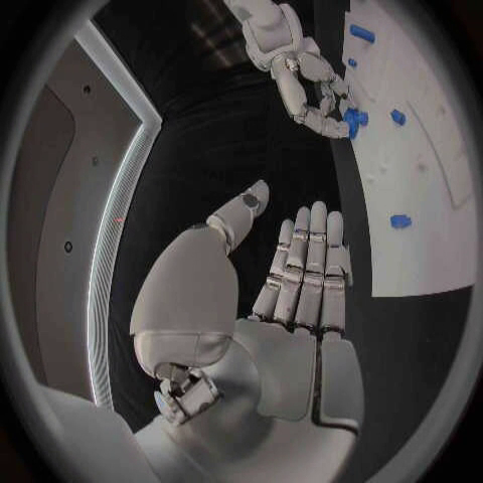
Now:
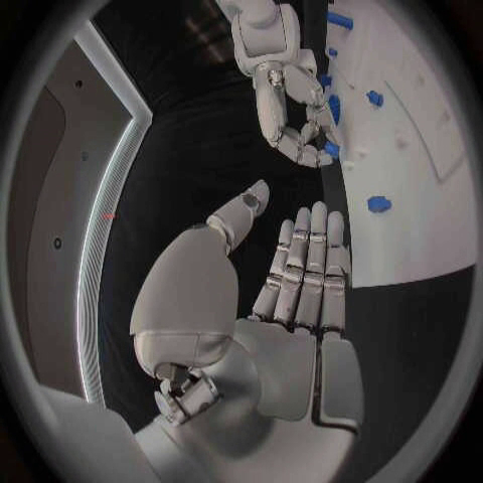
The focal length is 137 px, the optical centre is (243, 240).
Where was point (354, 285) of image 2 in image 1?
[374, 294]
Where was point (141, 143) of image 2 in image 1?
[150, 147]
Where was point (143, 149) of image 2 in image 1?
[152, 153]
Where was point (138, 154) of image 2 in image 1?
[147, 158]
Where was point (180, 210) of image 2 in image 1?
[192, 216]
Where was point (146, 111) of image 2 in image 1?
[155, 116]
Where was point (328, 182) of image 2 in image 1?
[345, 190]
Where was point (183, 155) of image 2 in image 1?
[194, 160]
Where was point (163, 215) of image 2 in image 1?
[175, 220]
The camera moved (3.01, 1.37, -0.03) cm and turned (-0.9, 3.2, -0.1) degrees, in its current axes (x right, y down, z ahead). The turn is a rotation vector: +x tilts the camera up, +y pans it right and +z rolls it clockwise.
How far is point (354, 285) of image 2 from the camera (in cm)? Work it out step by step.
Match in image 1: (374, 294)
Lens distortion: too large to triangulate
Estimated depth ≈ 16.6 cm
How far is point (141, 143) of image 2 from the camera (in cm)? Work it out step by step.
Match in image 1: (150, 147)
Lens distortion: too large to triangulate
Estimated depth ≈ 130.3 cm
